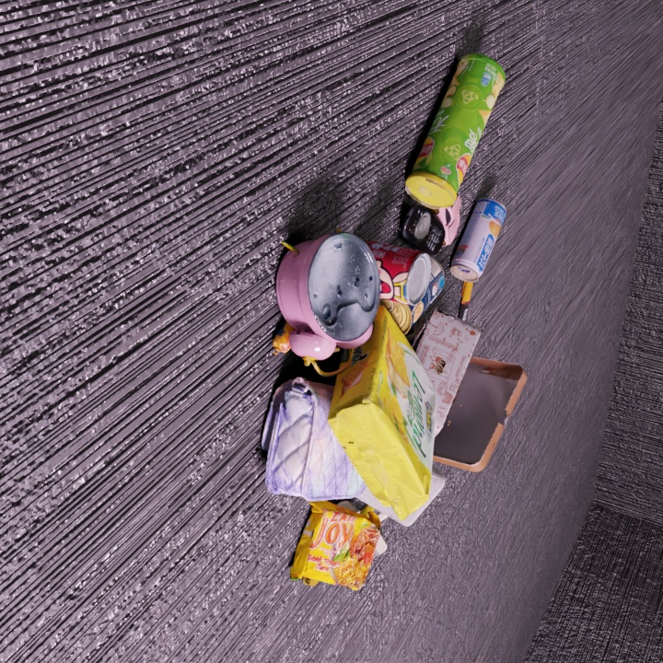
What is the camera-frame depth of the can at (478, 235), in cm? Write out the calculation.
Edge pixels: (495, 200), (461, 280)
Actual span parallel to the image plane ≈ 14.3 cm
Span in pixels = √((495 - 461)² + (280 - 200)²) = 87 px
Focal length ≈ 840 px
Distance from the camera = focal length · actual span / span in pixels = 840 · 14.3 / 87 = 138.1 cm
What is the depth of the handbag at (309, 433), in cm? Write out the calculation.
Edge pixels: (313, 382), (313, 500)
Actual span parallel to the image plane ≈ 14.1 cm
Span in pixels = 500 - 382 = 118 px
Distance from the camera = focal length · actual span / span in pixels = 840 · 14.1 / 118 = 100.4 cm
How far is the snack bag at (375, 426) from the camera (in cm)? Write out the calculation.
Edge pixels: (382, 305), (401, 522)
Actual span parallel to the image plane ≈ 25.9 cm
Span in pixels = √((401 - 382)² + (522 - 305)²) = 218 px
Distance from the camera = focal length · actual span / span in pixels = 840 · 25.9 / 218 = 99.8 cm
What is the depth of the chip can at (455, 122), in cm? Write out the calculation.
Edge pixels: (487, 56), (421, 205)
Actual span parallel to the image plane ≈ 22.4 cm
Span in pixels = √((487 - 421)² + (205 - 56)²) = 163 px
Distance from the camera = focal length · actual span / span in pixels = 840 · 22.4 / 163 = 115.4 cm
